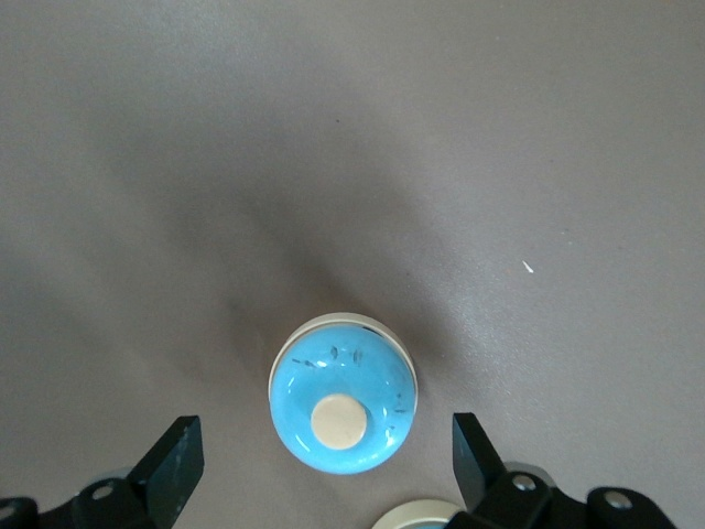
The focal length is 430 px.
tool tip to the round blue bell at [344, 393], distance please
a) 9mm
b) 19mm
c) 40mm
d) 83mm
b) 19mm
